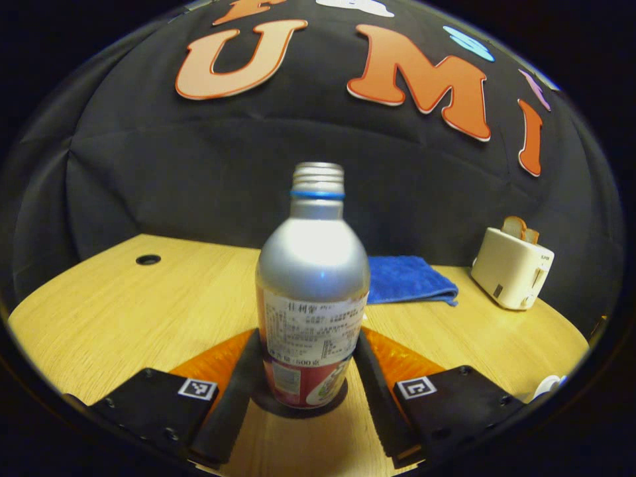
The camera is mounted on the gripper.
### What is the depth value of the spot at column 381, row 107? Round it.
12 inches

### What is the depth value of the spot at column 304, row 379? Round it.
4 inches

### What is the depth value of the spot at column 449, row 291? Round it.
13 inches

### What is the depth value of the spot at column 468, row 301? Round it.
14 inches

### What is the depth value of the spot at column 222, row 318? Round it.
9 inches

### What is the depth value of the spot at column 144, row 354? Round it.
5 inches

